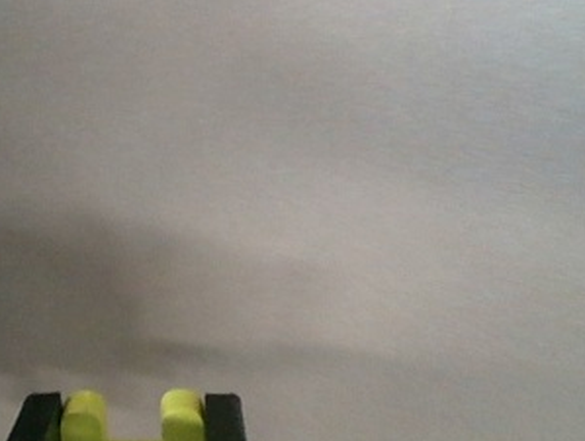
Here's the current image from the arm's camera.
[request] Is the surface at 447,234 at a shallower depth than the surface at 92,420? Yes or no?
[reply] no
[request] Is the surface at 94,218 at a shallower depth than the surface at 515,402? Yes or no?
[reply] yes
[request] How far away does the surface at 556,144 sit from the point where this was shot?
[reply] 18.3 cm
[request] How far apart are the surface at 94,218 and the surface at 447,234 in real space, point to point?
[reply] 8.4 cm
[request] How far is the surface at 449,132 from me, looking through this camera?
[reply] 17.9 cm
